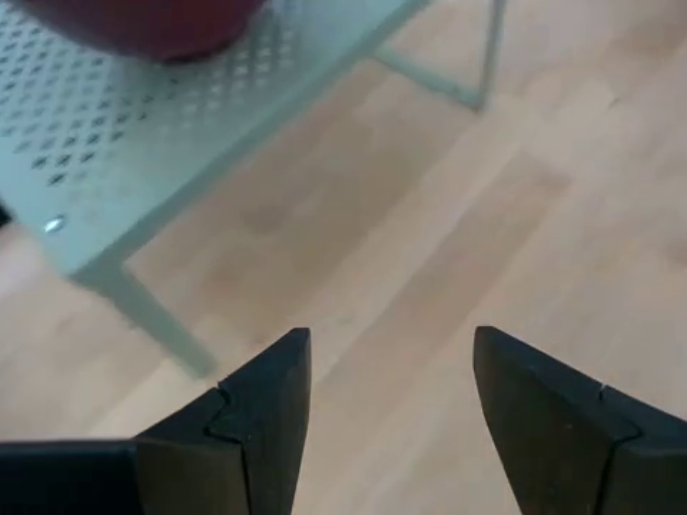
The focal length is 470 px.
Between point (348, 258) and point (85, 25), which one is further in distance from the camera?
point (348, 258)

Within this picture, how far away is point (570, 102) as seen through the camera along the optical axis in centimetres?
39.1

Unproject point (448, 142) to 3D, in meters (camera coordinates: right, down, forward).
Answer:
(0.088, -0.096, 0.386)

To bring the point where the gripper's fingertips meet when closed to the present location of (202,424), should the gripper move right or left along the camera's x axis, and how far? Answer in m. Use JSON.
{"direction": "left", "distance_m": 0.030}

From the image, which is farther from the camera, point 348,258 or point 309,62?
point 348,258

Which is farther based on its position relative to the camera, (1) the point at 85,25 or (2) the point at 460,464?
(2) the point at 460,464

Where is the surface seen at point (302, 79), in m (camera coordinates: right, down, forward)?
(-0.019, -0.084, 0.218)

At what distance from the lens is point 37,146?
216mm

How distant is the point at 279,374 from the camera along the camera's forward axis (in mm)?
79

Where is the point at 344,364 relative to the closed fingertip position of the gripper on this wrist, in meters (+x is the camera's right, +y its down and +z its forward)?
(-0.011, 0.050, 0.194)

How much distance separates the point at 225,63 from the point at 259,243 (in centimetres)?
15.3

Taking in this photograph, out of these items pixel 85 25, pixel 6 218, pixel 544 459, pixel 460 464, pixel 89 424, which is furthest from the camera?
pixel 6 218

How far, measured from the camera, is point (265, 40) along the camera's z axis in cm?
23.5

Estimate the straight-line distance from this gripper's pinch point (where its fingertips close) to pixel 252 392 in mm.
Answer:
44

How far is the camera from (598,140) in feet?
1.209

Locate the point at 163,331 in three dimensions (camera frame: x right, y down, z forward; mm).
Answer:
(-93, 38, 241)

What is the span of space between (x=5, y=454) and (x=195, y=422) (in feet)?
0.095

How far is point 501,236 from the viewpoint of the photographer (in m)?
0.337

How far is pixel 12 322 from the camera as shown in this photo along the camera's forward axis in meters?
0.347

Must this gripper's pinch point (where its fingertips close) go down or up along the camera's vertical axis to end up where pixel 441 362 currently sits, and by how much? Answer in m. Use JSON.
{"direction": "down", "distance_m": 0.048}

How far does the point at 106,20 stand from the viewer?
0.171 m

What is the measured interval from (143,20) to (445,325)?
23.8 centimetres

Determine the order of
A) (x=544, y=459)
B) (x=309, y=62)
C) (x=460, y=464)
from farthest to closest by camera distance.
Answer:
(x=460, y=464) → (x=309, y=62) → (x=544, y=459)

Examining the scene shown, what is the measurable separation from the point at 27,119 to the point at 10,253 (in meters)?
0.205

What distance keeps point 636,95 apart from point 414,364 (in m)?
0.301

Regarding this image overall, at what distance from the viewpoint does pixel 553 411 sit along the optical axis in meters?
0.071

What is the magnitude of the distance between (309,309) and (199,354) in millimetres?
79
